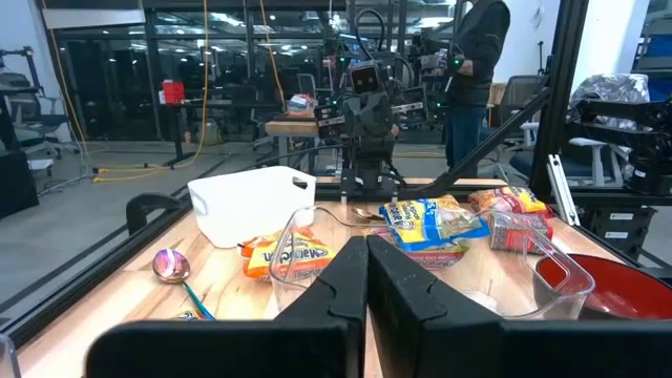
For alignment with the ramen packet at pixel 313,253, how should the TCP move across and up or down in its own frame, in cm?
left 4.5, down 17.8
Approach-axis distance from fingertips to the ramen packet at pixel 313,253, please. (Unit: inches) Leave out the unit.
12.0
